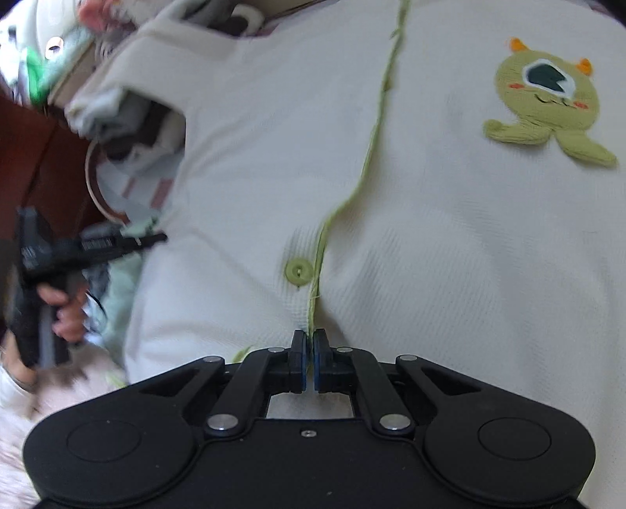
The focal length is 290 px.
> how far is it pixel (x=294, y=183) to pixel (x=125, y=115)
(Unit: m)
about 0.329 meters
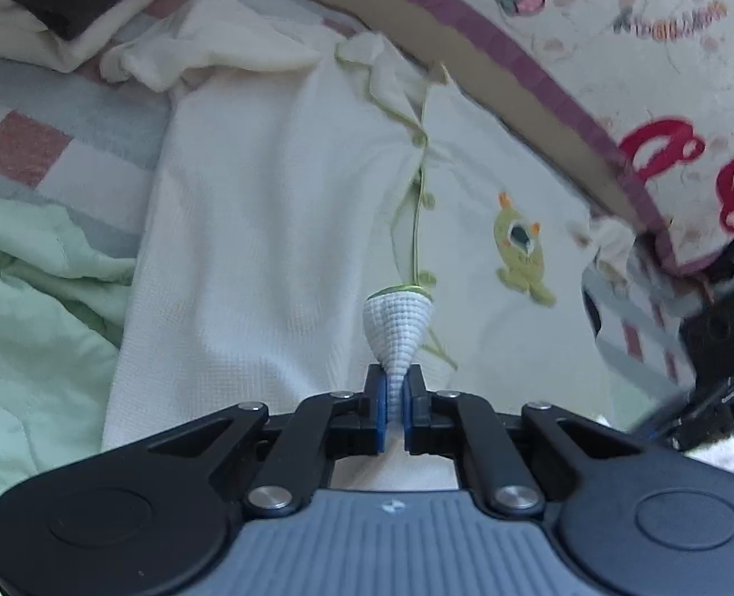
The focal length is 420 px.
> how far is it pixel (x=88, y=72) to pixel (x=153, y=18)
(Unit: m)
about 0.121 meters
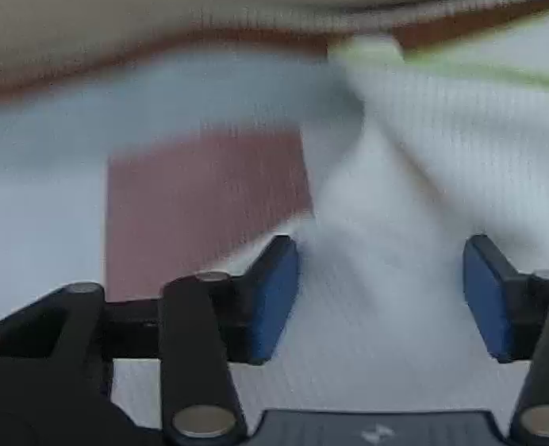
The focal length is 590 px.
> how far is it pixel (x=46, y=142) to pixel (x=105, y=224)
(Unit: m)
about 0.047 meters
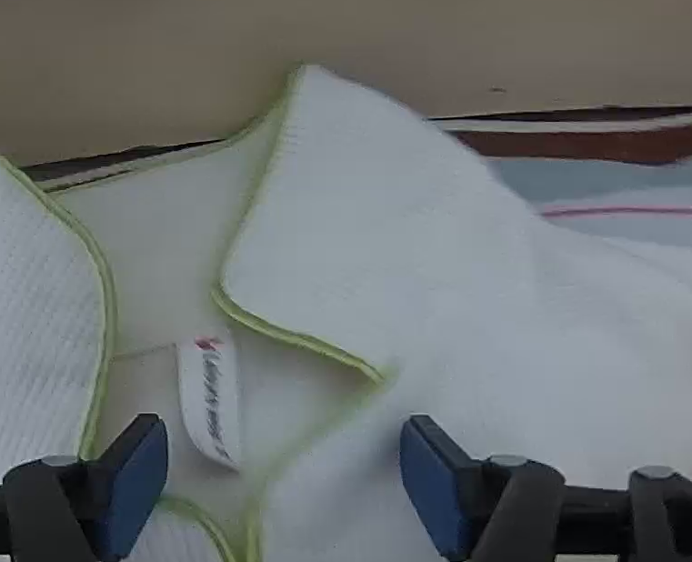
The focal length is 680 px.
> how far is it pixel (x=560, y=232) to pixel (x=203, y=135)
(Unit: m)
about 0.138 meters
